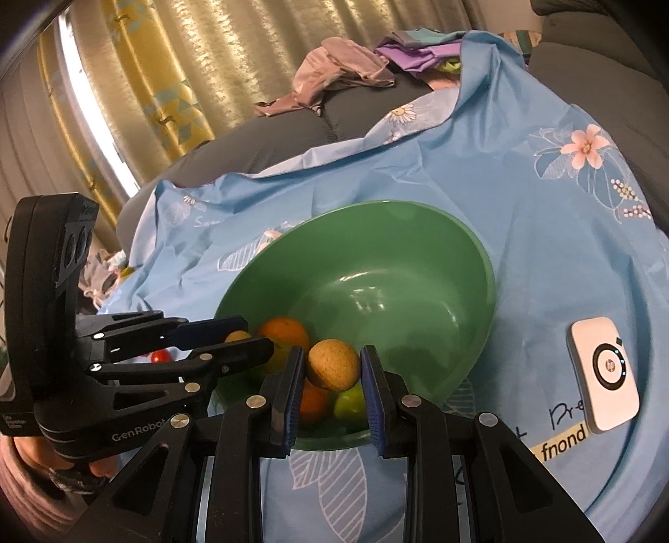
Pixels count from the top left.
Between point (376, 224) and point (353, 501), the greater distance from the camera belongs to point (376, 224).
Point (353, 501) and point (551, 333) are 7.8 in apart.
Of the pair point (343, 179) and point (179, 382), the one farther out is point (343, 179).
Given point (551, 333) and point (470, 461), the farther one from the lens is point (551, 333).
